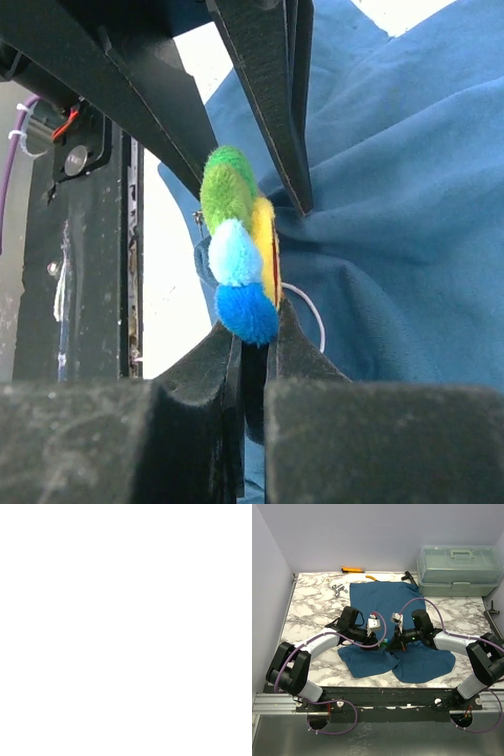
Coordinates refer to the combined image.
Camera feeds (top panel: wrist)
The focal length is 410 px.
Looking at this photo, what's the depth of the brooch near column 241, row 263? In centimetres, please.
=> around 9.3 cm
depth of point column 244, row 257
In centimetres, please.
=> around 9.3 cm
need distance point column 344, row 154 to the brooch near column 241, row 263
In centimetres, please.
=> around 14.6 cm
Looking at this photo, is point column 274, row 99 or point column 344, row 154 farther from where the picture was taken?
=> point column 344, row 154
Hey, which is nearer the camera, point column 202, row 140 or point column 107, row 235?
=> point column 202, row 140
Give me the depth of point column 89, row 31. In centimetres, please.
=> around 10.3 cm
